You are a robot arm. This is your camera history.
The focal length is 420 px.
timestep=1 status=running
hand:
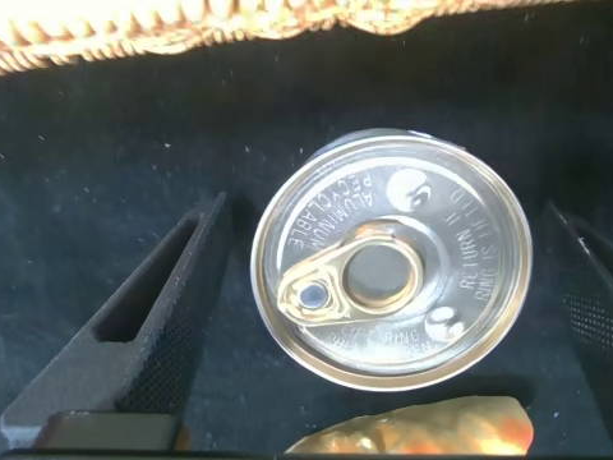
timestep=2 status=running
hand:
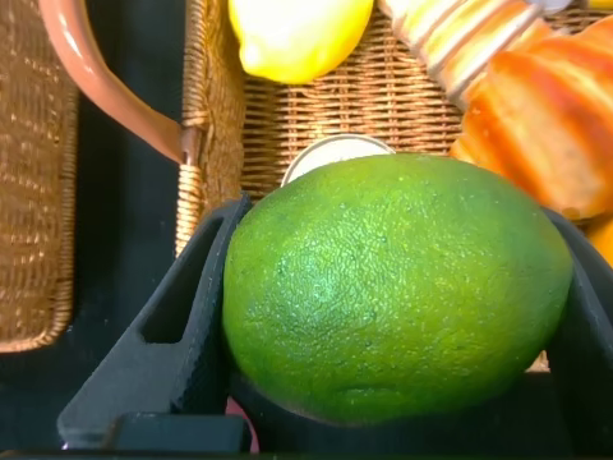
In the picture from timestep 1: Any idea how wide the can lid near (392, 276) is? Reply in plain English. To fit around the can lid near (392, 276), the fingers should spread 66 millimetres.
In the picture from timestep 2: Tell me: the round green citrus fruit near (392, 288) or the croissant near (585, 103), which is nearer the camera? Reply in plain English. The round green citrus fruit near (392, 288) and the croissant near (585, 103) differ in depth, and the closer of them is the round green citrus fruit.
